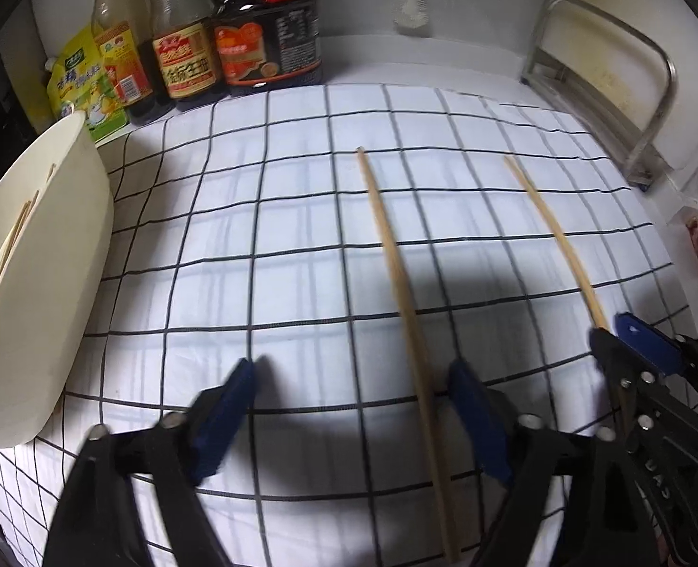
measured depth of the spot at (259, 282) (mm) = 139
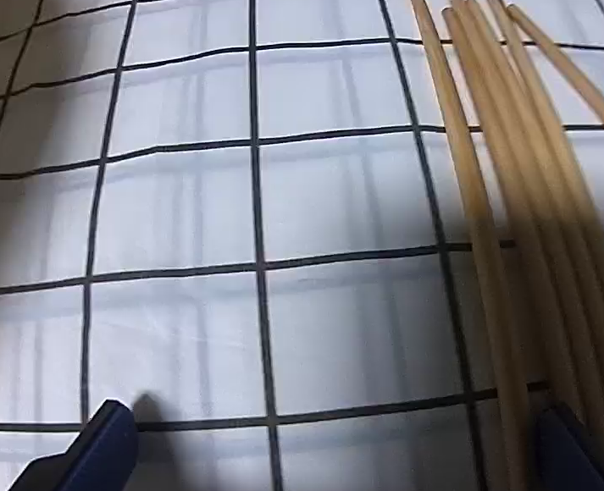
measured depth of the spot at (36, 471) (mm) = 79
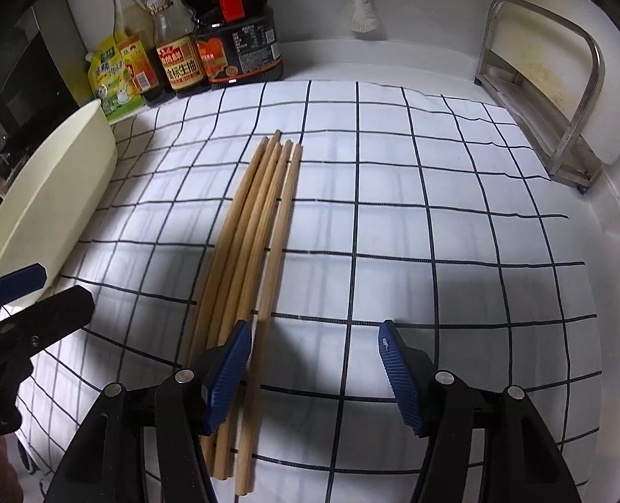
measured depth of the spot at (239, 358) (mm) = 99
